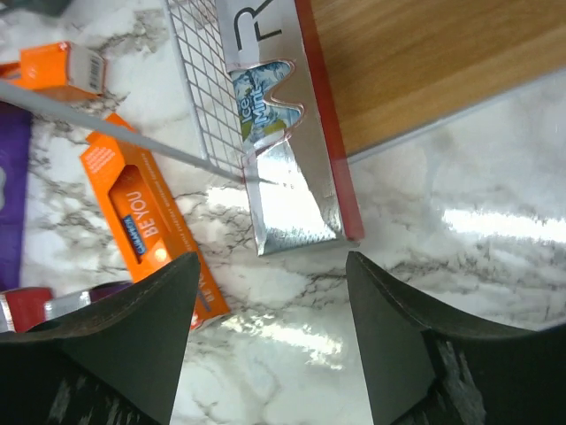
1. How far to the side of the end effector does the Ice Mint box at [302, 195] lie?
Estimate: 1.4 centimeters right.
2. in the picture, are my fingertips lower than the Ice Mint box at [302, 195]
Yes.
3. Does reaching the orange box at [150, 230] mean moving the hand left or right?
My answer: left.
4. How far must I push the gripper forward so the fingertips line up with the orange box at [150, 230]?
Still 6.7 centimeters.
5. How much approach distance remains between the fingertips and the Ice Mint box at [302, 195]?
Looks like 3.5 centimeters.
